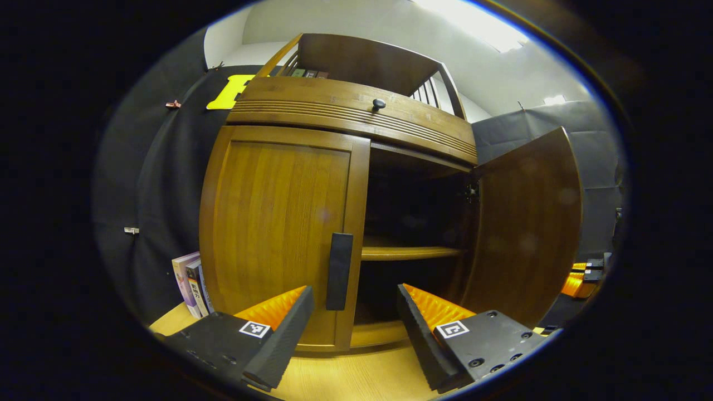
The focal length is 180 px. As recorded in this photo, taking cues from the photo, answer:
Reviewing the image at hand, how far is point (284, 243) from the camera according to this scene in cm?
26.0

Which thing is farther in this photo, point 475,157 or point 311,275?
point 475,157

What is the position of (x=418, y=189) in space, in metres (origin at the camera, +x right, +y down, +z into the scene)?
(0.237, -0.056, 0.626)

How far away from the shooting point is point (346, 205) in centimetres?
28.4

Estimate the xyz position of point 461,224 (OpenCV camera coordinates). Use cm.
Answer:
(28.1, 6.5, 40.5)

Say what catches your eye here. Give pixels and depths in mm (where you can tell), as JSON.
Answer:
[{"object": "shelf", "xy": [410, 253], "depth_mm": 345}, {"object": "brown wooden shoe cabinet", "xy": [345, 114], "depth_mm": 294}, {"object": "wooden floor", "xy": [357, 379]}, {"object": "dark vertical handle", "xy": [338, 272], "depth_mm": 240}, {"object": "round knob", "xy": [378, 103], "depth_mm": 289}]

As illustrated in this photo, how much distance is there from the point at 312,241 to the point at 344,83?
14.53 inches

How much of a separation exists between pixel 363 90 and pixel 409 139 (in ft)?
0.522

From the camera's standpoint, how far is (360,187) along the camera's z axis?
291mm

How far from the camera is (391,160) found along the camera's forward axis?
1.263 feet

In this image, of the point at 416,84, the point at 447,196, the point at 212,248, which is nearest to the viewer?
the point at 212,248

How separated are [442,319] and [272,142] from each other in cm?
32.8

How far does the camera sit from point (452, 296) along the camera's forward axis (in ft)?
1.233

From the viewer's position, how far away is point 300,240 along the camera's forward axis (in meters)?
0.267

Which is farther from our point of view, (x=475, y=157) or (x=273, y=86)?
(x=475, y=157)

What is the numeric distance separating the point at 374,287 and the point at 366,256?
1.489ft

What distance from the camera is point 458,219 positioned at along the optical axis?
41.8 centimetres

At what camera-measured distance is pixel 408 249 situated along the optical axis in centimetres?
38.7
